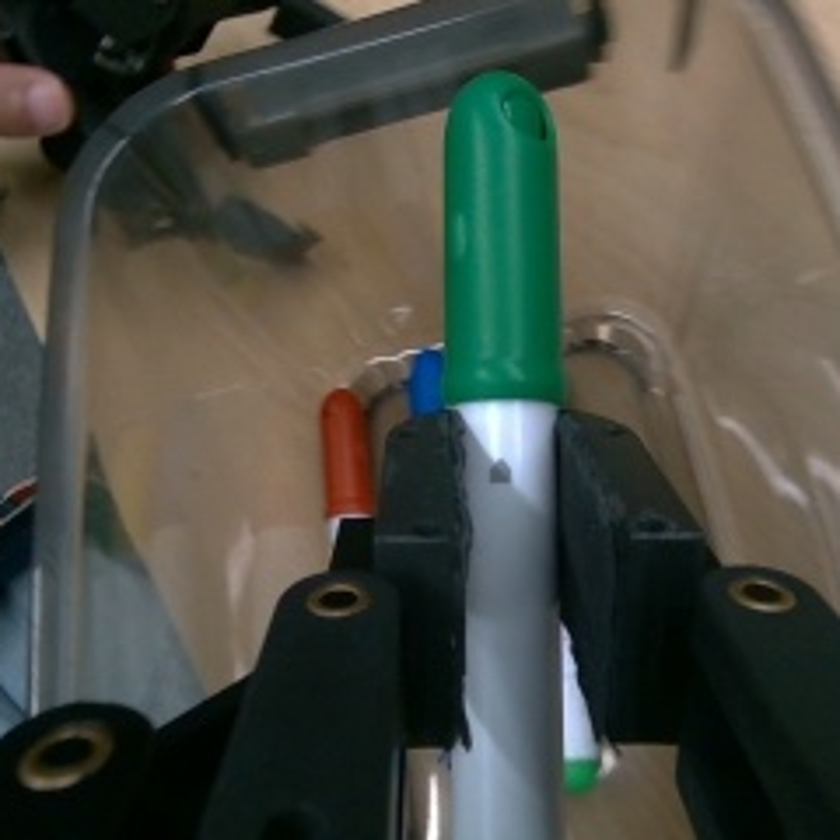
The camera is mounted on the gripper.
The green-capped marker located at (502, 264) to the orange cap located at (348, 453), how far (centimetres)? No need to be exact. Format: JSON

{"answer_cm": 16}

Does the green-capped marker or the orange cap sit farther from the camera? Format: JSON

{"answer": "orange cap"}

